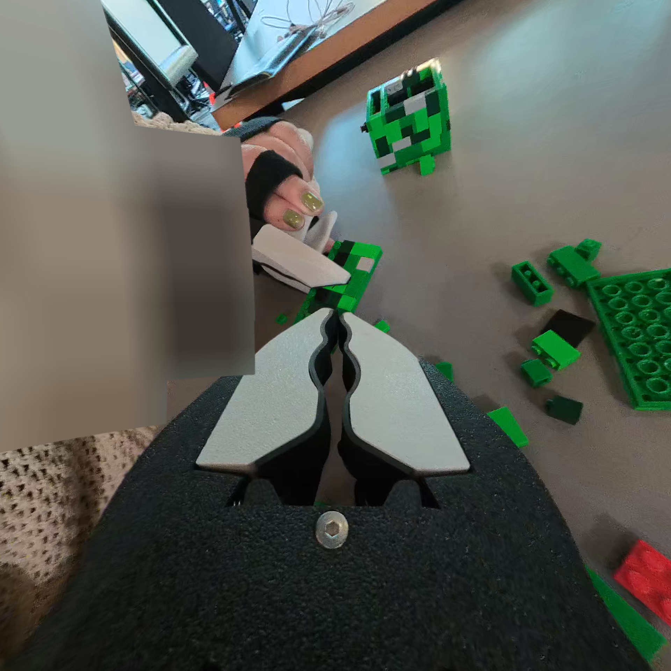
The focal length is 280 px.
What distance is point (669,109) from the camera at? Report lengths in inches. It's 7.2 in away.
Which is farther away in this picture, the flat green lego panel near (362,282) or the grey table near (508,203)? The grey table is further.
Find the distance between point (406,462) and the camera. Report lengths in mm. Roughly 64 mm from the viewpoint.
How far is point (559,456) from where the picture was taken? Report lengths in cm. It's 11.7 cm away.
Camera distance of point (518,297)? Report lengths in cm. The camera is 15.9 cm from point (518,297).
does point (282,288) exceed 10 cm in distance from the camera yes
